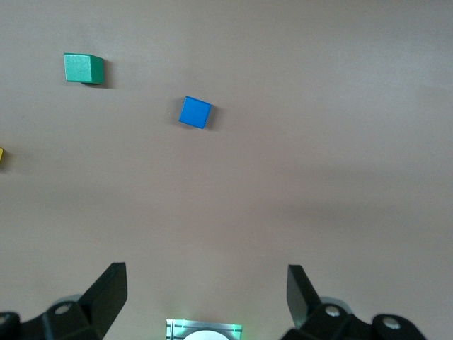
Q: For the fingers to point straight at the small bright-blue matte cube at (195, 110), how much horizontal and vertical travel is needed? Answer in centimetres. Leave out the unit. Positive means left and down.
A: [4.7, -13.3]
